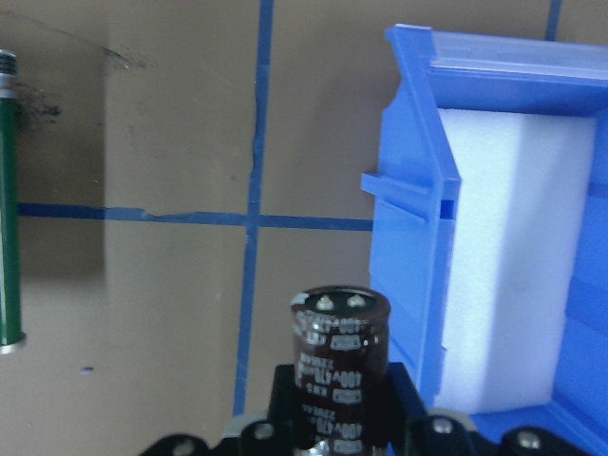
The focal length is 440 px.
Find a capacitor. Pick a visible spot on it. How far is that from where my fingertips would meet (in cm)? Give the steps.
Where the fingertips would meet: pixel (339, 390), depth ~ 16.0 cm
Capacitor: pixel (340, 322), depth ~ 12.6 cm
Forward = object depth - fingertip depth = 12.6 - 16.0 = -3.4 cm
Right of the fingertips ~ -0.2 cm
Down from the fingertips ~ -3.2 cm
Straight-line distance = sqrt(forward**2 + right**2 + down**2) = sqrt((-3.4)**2 + (-0.2)**2 + (-3.2)**2) = 4.7 cm
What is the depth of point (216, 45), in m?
0.318
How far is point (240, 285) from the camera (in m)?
0.359
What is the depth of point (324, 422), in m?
0.128
